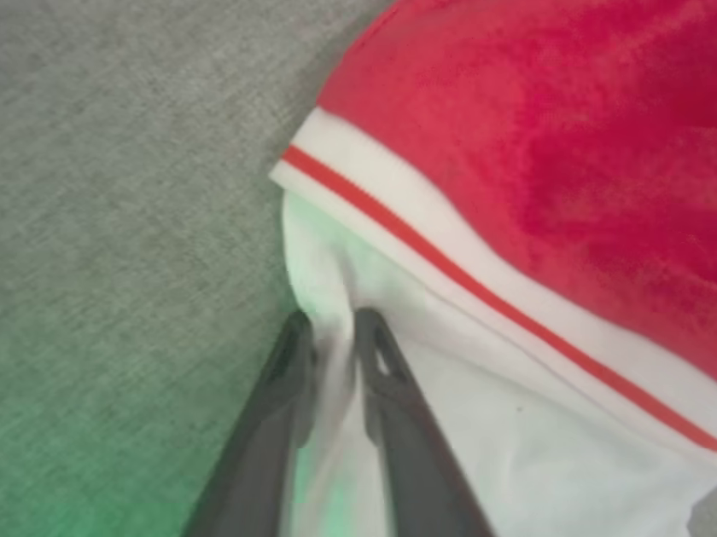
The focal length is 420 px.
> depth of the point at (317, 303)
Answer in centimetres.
approx. 8.5 centimetres
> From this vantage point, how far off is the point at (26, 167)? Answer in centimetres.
approx. 6.7 centimetres
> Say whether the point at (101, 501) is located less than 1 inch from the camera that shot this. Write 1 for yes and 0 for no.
0
